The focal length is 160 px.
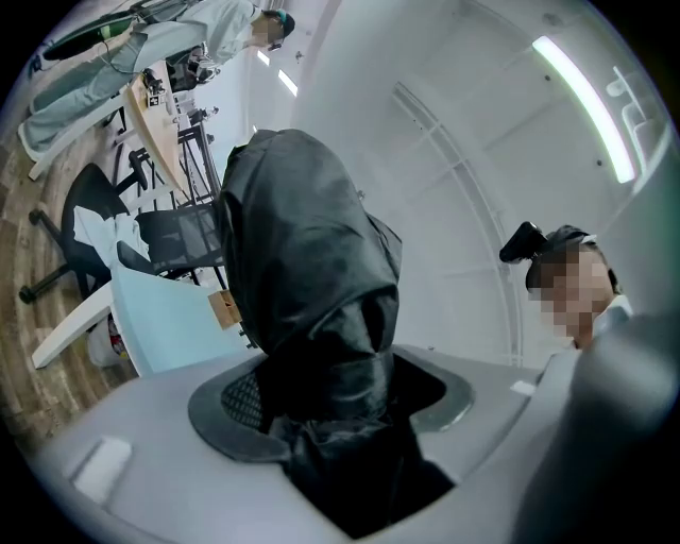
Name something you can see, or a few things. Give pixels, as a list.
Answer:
- umbrella [302,245]

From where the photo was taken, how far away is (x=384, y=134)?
2.150 meters

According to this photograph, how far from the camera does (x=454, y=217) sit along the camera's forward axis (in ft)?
6.430

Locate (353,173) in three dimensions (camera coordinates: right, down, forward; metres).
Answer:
(0.346, -2.089, 3.201)

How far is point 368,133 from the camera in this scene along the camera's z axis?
2222 mm

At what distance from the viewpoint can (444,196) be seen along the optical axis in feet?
6.350

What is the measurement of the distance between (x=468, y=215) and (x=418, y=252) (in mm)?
1141

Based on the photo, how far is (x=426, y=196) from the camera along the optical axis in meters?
2.170

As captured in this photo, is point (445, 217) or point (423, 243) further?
point (423, 243)

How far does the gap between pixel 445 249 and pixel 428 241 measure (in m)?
0.322

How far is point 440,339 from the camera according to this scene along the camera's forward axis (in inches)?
117.48

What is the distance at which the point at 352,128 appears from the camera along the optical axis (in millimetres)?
2013

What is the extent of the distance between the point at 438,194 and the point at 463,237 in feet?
2.386

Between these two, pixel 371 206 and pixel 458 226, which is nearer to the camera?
pixel 458 226

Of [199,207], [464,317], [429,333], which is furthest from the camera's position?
[429,333]

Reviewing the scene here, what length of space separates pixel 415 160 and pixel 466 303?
8.104 ft

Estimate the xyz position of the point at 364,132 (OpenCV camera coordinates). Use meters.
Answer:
(0.459, -2.288, 2.180)

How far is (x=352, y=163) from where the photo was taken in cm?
291.1
